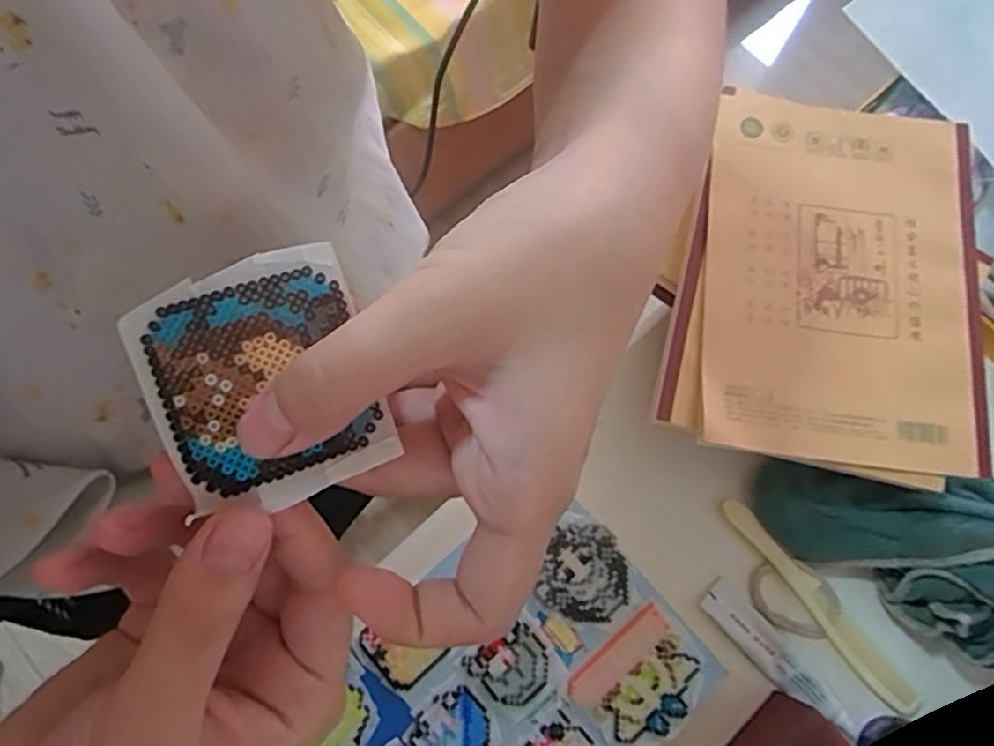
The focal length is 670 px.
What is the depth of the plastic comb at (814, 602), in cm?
47.2
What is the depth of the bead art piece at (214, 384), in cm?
16.6
